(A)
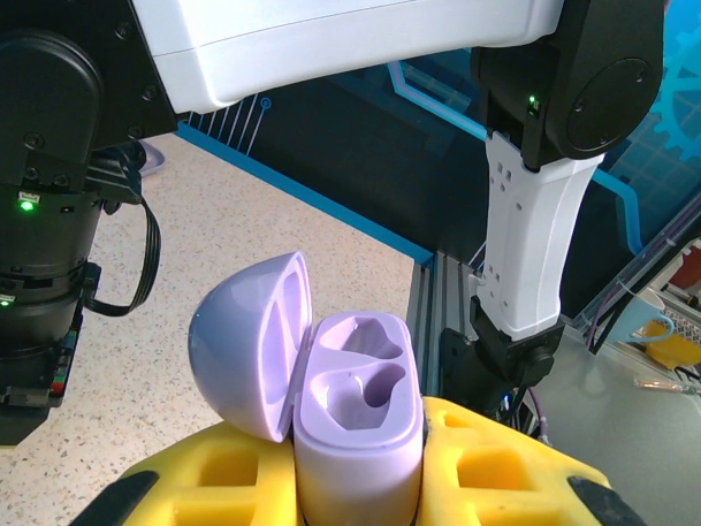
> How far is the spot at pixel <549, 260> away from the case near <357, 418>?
317 mm
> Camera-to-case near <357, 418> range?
72 mm
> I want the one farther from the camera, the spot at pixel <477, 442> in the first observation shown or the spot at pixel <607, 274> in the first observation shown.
the spot at pixel <607, 274> in the first observation shown
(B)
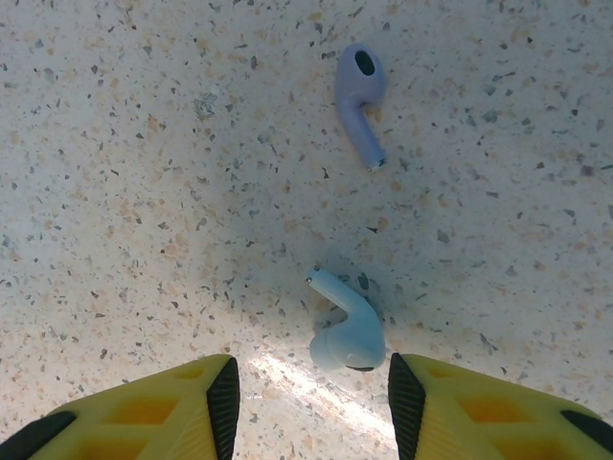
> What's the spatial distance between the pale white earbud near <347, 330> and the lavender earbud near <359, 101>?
63 mm
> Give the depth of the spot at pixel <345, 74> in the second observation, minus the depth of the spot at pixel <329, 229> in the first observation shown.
-584 mm
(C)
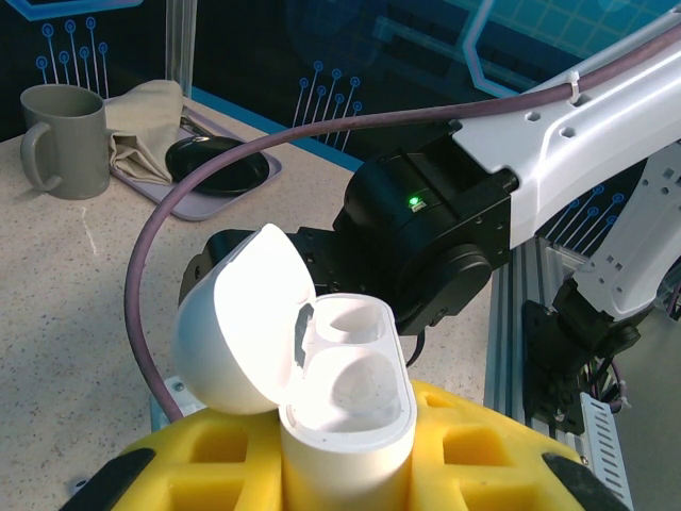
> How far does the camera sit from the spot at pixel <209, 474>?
61 mm
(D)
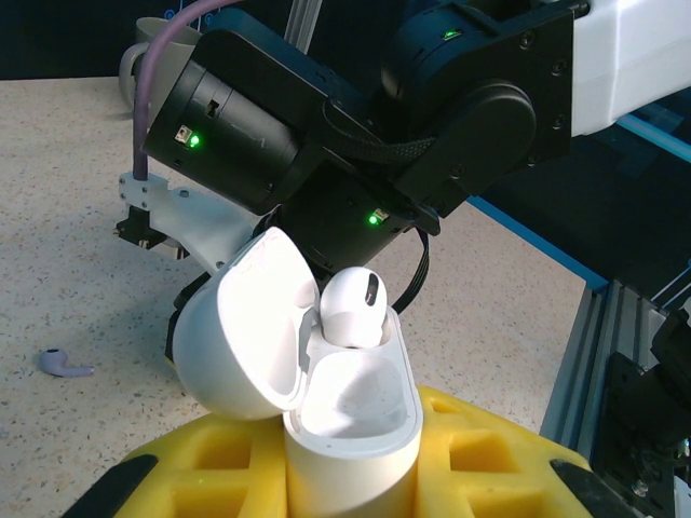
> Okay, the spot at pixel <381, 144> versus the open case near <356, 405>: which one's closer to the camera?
the open case near <356, 405>
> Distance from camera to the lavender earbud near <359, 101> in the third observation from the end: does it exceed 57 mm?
yes
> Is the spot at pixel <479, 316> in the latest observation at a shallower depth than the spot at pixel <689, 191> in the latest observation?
yes
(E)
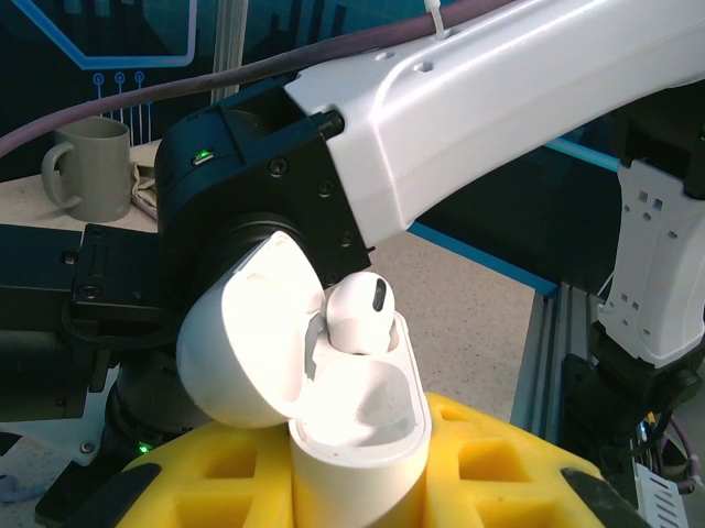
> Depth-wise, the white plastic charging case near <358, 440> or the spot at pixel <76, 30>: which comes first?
the white plastic charging case near <358, 440>
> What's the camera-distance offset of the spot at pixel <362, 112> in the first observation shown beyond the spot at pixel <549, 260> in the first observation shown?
346 mm
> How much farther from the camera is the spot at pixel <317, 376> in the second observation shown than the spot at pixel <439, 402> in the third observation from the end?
40 mm
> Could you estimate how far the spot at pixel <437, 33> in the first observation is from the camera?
196 mm
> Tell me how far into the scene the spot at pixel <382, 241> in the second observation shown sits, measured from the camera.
111 mm
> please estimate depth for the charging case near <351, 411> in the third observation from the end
69 mm
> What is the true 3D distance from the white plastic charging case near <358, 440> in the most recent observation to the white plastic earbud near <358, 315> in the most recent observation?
28 mm
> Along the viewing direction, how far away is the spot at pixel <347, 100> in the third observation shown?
765 mm
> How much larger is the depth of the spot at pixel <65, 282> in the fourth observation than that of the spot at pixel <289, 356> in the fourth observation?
260 mm
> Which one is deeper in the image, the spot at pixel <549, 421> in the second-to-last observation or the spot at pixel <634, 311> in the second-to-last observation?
the spot at pixel <634, 311> in the second-to-last observation
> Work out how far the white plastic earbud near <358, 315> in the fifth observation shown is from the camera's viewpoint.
86 mm
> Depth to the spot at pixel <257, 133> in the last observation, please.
141 mm
